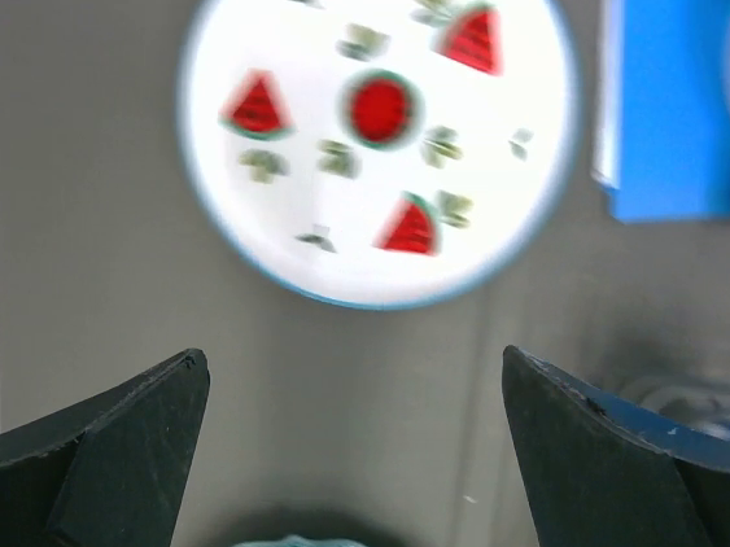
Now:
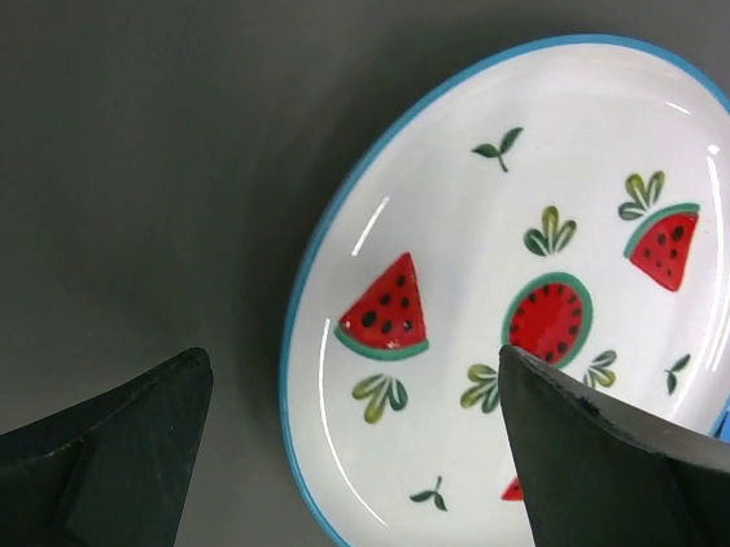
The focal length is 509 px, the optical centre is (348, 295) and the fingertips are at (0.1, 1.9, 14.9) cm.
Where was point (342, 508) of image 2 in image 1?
[264, 247]
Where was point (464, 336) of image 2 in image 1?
[318, 122]
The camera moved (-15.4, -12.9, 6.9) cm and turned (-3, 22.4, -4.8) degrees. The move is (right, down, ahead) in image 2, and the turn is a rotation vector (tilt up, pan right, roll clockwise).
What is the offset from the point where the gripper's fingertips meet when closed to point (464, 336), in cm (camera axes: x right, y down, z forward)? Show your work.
In image 1: (318, 122)
Lens distortion: small
Corrected for the turn = (318, 122) rotated by (3, -22.4, 4.8) degrees = (118, 60)
Shift in x = 118 - 464 = -346 px
Pixels from centre = 118 - 348 = -230 px
Depth = (focal length * move right - pixels from centre * move ahead) / shift = (509 * (-15.4) - (-230) * 6.9) / (-346) = (-7838.6 - (-1587)) / (-346) = -6251.6 / (-346) = 18.1 cm
Right of the camera = (x - centre x) * depth / focal length = (464 - 348) * 18.1 / 509 = 4.1 cm
Down from the camera = (y - centre y) * depth / focal length = (336 - 295) * 18.1 / 509 = 1.5 cm
From the fingertips = (right, down, depth) - fingertips = (4.1, 1.5, 18.1) - (0.1, 1.9, 14.9) = (4.0, -0.4, 3.2) cm
Is that point where the fingertips would close? no
